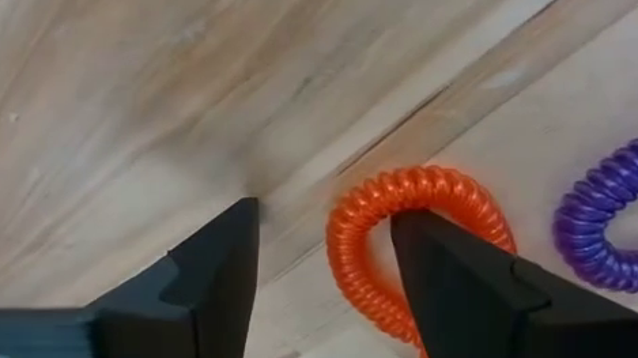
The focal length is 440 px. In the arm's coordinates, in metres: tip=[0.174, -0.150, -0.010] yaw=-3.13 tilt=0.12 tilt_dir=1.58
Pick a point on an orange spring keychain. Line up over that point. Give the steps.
Orange spring keychain: at (433, 188)
Going straight down, the gripper lands at: (336, 222)
Gap right in the picture ≈ 0.022 m
Gap up in the picture ≈ 0.012 m
Picture right, in the arm's axes = (cos(yaw), sin(yaw)) = (cos(-3.13), sin(-3.13)) = (-1.000, -0.012)
Picture up, in the arm's axes = (-sin(yaw), cos(yaw)) = (0.012, -1.000)
Move = gap right × picture right + gap up × picture up = 0.022 × (-1.000, -0.012) + 0.012 × (0.012, -1.000) = (-0.022, -0.012) m
Target = tip + move = (0.174, -0.150) + (-0.022, -0.012) = (0.152, -0.162) m
Length of the move = √((-0.022)² + (-0.012)²) = 0.025 m
Already lined up (within 0.02 m)? 0.025 ≥ 0.02, so no
